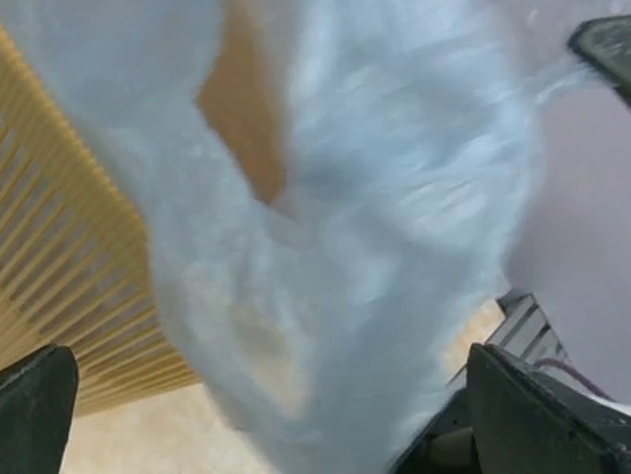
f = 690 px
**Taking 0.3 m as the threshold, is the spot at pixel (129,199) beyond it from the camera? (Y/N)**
N.

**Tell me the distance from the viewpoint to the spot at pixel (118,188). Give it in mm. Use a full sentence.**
Along the camera's viewing axis, the spot at pixel (118,188) is 173 mm out.

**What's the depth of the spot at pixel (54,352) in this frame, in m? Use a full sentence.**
Seen from the camera, the spot at pixel (54,352) lies at a depth of 0.134 m.

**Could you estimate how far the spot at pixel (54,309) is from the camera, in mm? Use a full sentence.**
Relative to the camera, the spot at pixel (54,309) sits at a depth of 229 mm.

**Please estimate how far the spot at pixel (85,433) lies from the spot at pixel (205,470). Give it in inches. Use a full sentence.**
The straight-line distance between the spot at pixel (85,433) and the spot at pixel (205,470) is 3.8 in.

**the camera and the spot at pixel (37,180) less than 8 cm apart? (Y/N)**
N.

